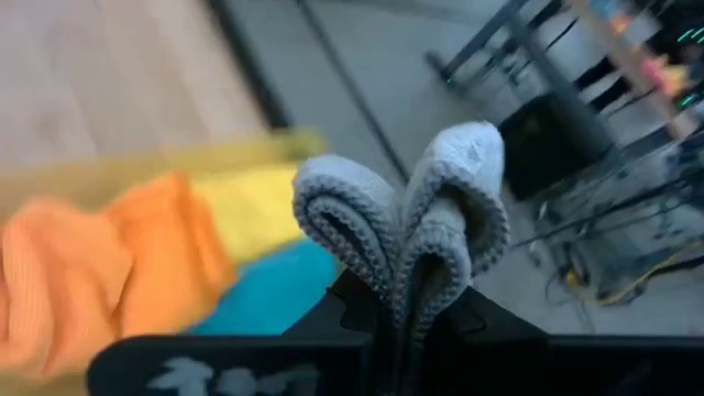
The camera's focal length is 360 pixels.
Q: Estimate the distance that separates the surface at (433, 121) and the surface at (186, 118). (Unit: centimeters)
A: Close to 219.9 centimeters.
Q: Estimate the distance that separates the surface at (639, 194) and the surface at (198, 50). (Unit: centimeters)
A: Close to 304.7 centimeters.
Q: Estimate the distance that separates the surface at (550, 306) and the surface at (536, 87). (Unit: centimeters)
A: Close to 153.9 centimeters.
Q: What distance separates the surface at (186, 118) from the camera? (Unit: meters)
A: The depth is 0.348 meters.
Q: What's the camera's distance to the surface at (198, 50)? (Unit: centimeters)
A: The depth is 39.3 centimeters.
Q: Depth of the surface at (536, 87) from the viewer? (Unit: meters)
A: 2.576 meters or so.
